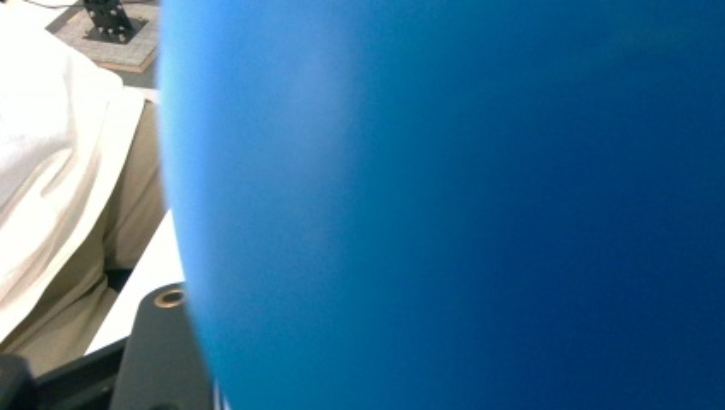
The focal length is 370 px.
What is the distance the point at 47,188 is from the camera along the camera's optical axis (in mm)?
261

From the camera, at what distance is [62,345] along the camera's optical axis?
0.842 ft

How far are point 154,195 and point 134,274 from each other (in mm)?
182

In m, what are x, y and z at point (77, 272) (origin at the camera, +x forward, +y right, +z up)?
(0.288, -0.222, -0.053)

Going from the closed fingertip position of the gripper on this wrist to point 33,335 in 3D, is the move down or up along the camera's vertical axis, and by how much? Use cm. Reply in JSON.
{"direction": "down", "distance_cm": 8.3}

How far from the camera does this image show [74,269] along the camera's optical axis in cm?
28.6

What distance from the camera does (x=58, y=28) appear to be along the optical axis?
1413mm

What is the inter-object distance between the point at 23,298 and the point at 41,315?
0.021 meters

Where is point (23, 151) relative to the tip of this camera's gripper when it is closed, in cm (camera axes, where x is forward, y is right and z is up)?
(13.6, -23.7, 4.2)

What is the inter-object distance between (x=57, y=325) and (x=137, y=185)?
0.124 metres

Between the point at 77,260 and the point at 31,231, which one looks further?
the point at 77,260

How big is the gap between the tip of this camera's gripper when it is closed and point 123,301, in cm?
13.7

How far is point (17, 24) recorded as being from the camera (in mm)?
296

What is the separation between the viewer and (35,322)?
0.832 ft

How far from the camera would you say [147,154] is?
0.337m

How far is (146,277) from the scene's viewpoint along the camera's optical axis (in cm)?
17.7

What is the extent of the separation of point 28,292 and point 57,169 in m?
0.087

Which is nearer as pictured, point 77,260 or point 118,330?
point 118,330

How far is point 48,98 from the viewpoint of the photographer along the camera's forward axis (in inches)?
10.69

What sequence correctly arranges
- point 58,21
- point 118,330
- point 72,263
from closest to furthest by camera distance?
point 118,330 < point 72,263 < point 58,21

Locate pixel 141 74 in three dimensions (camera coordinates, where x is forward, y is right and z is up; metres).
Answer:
(1.301, -0.779, 0.459)

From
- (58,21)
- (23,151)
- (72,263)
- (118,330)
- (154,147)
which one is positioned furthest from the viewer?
(58,21)

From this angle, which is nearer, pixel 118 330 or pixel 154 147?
pixel 118 330

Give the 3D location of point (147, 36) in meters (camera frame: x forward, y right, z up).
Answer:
(1.412, -0.820, 0.643)

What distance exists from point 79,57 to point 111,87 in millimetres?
33

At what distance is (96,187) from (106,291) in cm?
8.9
